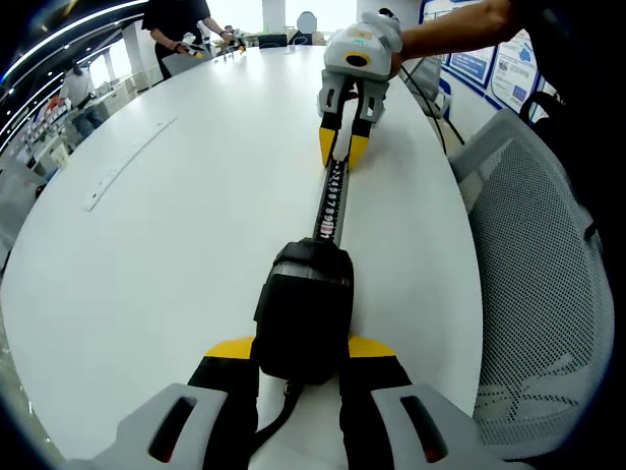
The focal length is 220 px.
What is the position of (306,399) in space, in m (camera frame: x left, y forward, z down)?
(0.004, 0.128, 0.124)

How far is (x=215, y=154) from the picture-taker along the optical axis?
0.29 metres

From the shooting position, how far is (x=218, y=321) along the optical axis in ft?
0.54

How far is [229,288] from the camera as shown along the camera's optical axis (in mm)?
182

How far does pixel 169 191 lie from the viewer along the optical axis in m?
0.25

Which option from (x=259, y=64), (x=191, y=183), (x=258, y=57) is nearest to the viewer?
(x=191, y=183)

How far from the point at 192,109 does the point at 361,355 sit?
1.962ft

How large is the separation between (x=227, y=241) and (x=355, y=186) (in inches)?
6.44

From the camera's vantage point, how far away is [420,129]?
14.74 inches

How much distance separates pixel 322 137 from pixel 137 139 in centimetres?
45.7

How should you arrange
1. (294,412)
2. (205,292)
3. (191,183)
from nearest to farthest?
(294,412) → (205,292) → (191,183)

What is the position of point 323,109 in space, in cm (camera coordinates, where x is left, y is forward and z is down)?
(-1.4, 23.7, -15.8)

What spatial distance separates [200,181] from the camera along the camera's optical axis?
0.846ft

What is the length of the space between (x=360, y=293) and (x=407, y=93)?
650 mm

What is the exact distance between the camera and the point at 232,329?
162 millimetres

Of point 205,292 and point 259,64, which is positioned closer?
point 205,292

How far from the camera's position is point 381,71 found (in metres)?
0.18

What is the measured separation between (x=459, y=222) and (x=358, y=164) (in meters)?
0.16

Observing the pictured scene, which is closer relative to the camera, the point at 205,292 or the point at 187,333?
the point at 187,333

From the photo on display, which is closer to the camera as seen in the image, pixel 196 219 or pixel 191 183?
pixel 196 219

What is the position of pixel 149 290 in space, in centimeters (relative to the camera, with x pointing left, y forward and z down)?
(17.0, 17.1, 5.7)

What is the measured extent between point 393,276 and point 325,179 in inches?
5.35

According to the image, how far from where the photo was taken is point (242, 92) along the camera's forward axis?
0.47 m
